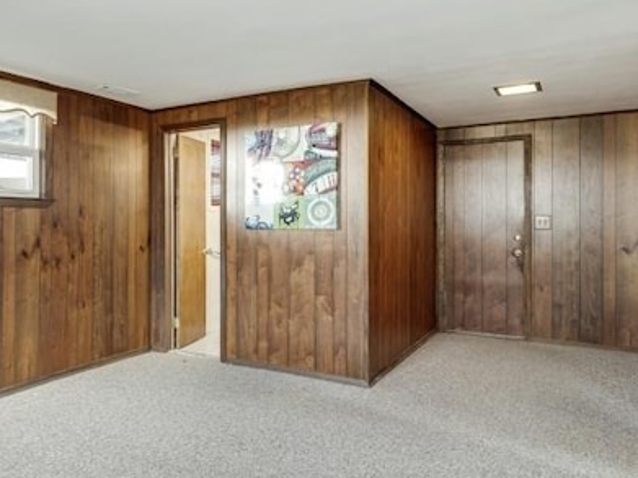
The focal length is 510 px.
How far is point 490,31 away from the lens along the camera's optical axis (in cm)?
299

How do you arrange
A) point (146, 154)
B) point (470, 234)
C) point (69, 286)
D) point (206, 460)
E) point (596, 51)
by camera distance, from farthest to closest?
point (470, 234) → point (146, 154) → point (69, 286) → point (596, 51) → point (206, 460)

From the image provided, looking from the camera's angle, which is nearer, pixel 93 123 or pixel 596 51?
pixel 596 51

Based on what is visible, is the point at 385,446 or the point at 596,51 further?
the point at 596,51

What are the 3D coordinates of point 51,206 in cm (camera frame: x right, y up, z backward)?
(-209, 25, -388)

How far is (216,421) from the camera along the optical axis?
3.12 m

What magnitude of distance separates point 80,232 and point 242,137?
1556 millimetres

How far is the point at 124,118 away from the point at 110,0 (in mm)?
2273

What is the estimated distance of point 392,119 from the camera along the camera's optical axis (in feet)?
14.6

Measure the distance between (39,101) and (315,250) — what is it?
2351mm

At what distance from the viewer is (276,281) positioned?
4.23m

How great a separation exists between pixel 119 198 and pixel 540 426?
3.72m

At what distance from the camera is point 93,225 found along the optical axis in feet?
14.0

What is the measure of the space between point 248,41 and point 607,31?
80.0 inches

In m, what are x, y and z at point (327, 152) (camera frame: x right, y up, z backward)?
(0.05, 0.66, -3.97)

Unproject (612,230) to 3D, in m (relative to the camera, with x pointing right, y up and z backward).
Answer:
(2.81, 0.07, -5.17)

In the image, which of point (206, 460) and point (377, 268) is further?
point (377, 268)

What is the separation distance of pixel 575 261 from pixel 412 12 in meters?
3.63

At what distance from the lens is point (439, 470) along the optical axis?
2553 mm

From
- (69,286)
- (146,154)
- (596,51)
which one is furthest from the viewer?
(146,154)

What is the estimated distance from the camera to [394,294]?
446 cm

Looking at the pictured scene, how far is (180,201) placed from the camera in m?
4.92

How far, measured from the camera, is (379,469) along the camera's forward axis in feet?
8.38
